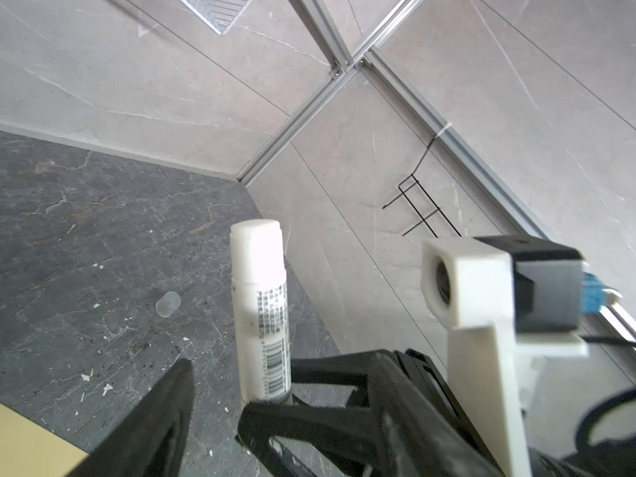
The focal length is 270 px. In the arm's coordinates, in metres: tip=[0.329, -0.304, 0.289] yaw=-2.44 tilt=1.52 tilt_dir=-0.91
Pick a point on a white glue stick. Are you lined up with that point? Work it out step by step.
White glue stick: pixel (263, 319)
Spot straight below the gripper: below the picture
Gap right in the picture ≈ -0.004 m
Gap up in the picture ≈ 0.027 m
Picture right, in the arm's axes = (cos(yaw), sin(yaw)) = (cos(-2.44), sin(-2.44)) = (-0.764, -0.645)
Picture up, in the arm's axes = (-sin(yaw), cos(yaw)) = (0.645, -0.764)
Move = gap right · picture right + gap up · picture up = -0.004 · (-0.764, -0.645) + 0.027 · (0.645, -0.764) = (0.020, -0.018) m
Target = tip + move = (0.329, -0.304) + (0.020, -0.018) = (0.349, -0.322) m
Distance to move = √(0.020² + (-0.018)²) = 0.027 m
Lined up (within 0.02 m)? 0.027 ≥ 0.02, so no
